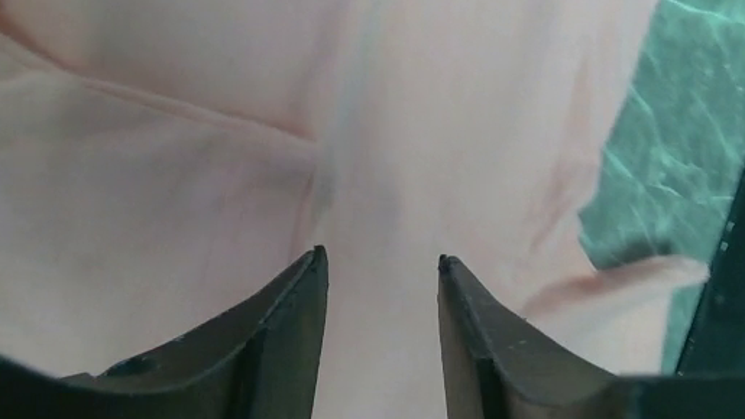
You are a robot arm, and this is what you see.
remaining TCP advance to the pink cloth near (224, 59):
5.8 centimetres.
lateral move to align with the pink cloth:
4.9 centimetres left.
